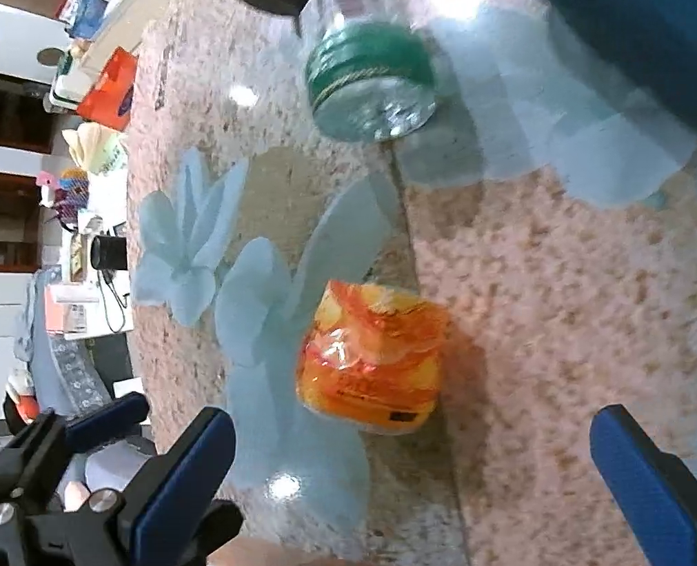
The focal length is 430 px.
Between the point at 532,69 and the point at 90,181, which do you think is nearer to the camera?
the point at 532,69

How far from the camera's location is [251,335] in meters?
0.29

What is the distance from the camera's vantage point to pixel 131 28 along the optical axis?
1.72 meters

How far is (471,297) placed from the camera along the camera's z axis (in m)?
0.20

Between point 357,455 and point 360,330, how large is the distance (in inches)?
4.35

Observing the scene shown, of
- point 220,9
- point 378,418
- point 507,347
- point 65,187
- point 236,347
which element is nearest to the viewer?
point 378,418

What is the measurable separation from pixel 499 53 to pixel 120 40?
240.7 centimetres

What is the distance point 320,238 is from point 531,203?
0.12 meters

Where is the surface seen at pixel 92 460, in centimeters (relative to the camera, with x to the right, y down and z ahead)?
(-103.8, 67.5, 134.2)

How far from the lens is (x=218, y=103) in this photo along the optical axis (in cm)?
32.6

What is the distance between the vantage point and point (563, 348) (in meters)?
0.17

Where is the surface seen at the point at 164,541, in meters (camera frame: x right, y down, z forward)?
(-0.042, 0.054, 0.072)

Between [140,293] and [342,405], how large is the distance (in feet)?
1.03

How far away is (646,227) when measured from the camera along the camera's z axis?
0.494 feet

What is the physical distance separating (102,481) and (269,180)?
1559 mm

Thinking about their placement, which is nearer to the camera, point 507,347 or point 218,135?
point 507,347

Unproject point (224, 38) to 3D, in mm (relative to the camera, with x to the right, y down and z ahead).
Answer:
(-122, -222, 331)

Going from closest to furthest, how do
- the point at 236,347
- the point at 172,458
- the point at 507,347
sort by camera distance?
1. the point at 172,458
2. the point at 507,347
3. the point at 236,347

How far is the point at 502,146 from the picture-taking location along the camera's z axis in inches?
7.48

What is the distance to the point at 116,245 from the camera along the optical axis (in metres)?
0.69

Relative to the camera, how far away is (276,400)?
278 mm

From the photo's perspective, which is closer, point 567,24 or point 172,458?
point 172,458

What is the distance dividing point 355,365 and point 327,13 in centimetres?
16.5
